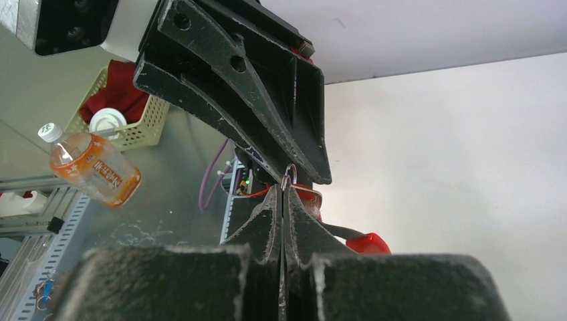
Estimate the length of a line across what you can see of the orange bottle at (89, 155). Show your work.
Actual span ≈ 9.8 cm
Opposite edges: (71, 184), (101, 137)
Apparent span = √((101 - 71)² + (184 - 137)²) = 56 px
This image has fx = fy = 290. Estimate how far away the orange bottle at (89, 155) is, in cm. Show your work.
Distance from the camera = focal length × actual span / apparent span = 290 × 9.8 / 56 = 50.8 cm
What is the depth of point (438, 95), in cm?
60.8
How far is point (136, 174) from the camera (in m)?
0.61
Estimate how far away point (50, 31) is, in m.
0.14
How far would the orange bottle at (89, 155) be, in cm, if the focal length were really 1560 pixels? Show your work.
Distance from the camera = focal length × actual span / apparent span = 1560 × 9.8 / 56 = 273.0 cm
